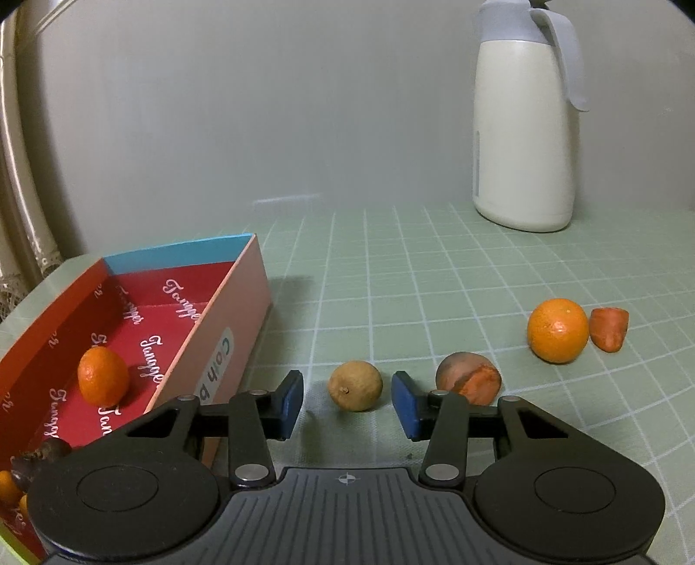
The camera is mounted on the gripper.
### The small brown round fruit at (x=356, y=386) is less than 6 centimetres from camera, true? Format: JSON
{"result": false}

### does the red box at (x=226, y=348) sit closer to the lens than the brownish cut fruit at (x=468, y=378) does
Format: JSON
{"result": false}

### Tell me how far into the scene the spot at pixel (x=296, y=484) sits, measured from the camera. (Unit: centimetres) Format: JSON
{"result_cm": 5.7}

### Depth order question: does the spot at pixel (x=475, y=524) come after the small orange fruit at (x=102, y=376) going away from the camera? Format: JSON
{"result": false}

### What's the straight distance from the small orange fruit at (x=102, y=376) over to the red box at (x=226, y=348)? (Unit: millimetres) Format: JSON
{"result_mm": 88}

